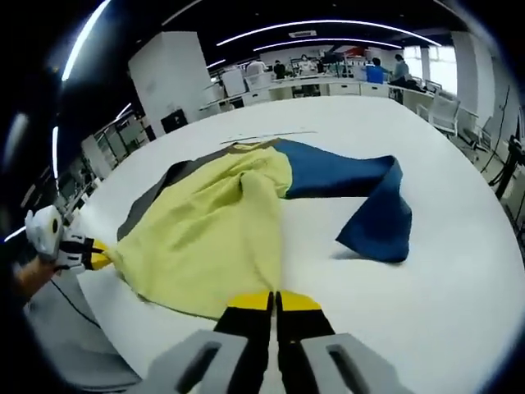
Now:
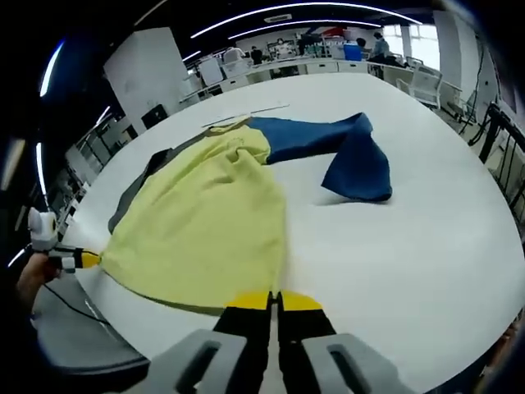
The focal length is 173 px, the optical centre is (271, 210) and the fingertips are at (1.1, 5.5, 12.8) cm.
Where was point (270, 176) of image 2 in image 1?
[285, 212]
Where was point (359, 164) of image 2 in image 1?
[381, 218]
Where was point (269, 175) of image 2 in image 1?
[285, 211]
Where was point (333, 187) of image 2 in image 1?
[348, 242]
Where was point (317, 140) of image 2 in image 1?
[345, 181]
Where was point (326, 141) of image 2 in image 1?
[355, 182]
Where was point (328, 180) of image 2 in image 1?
[345, 234]
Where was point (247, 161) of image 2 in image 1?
[266, 189]
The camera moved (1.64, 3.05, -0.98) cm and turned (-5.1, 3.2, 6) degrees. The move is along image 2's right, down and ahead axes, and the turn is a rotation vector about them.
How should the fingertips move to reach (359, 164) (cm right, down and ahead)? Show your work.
Same point in image 1: (381, 218)
Lens distortion: too large to triangulate
Depth by eye ≈ 17.4 cm
Right of the camera ≈ 10.0 cm
Down from the camera ≈ -5.2 cm
From the fingertips = (right, down, depth) - fingertips = (10.0, -5.2, 17.4) - (1.1, 5.5, 12.8) = (8.9, -10.7, 4.6) cm
If I closed now, would that point be between the fingertips? no
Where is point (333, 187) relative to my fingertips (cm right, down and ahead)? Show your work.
Same point in image 1: (348, 242)
Lens distortion: too large to triangulate
Depth by eye ≈ 17.5 cm
Right of the camera ≈ 6.6 cm
Down from the camera ≈ -2.4 cm
From the fingertips = (right, down, depth) - fingertips = (6.6, -2.4, 17.5) - (1.1, 5.5, 12.8) = (5.5, -7.9, 4.7) cm
If I closed now, would that point be between the fingertips? no
